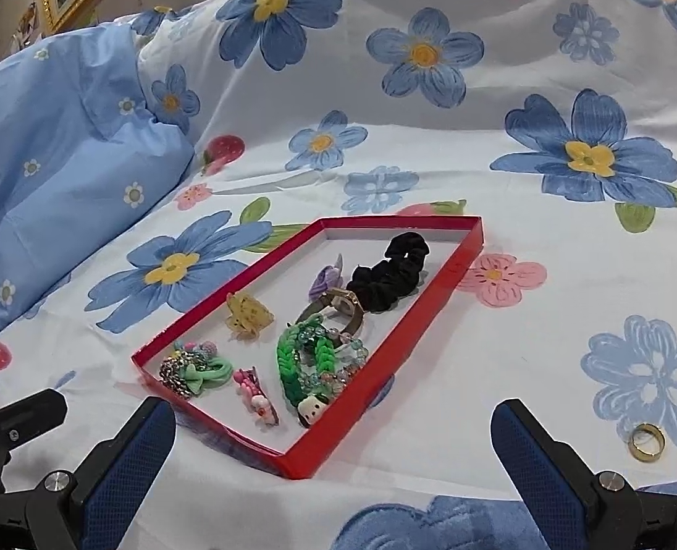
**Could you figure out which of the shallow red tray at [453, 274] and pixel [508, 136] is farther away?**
pixel [508, 136]

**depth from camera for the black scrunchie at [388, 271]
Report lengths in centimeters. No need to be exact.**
34

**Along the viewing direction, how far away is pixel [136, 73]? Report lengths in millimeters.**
766

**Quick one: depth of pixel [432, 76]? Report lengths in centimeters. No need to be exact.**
52

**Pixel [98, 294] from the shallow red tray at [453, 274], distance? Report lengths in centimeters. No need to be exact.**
48

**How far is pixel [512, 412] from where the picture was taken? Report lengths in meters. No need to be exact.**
0.09

